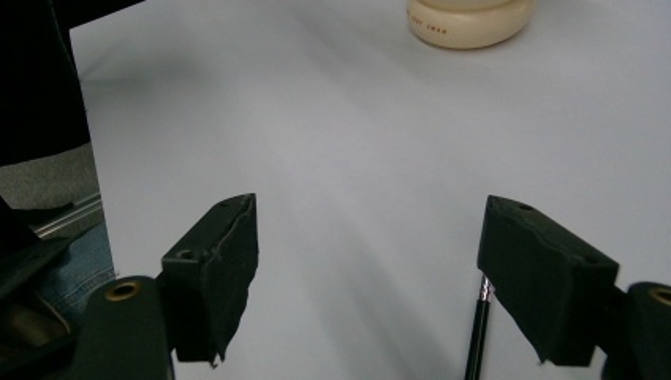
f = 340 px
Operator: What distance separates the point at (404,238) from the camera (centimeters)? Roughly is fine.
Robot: about 19 cm
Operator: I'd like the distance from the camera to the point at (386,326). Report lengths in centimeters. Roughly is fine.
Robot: about 16 cm
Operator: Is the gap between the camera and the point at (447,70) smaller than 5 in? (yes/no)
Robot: no
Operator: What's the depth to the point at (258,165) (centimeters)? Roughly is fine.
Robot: about 24 cm
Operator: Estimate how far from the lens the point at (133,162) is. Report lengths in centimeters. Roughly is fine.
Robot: about 27 cm
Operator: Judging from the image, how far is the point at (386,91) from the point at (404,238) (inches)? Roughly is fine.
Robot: about 5 in
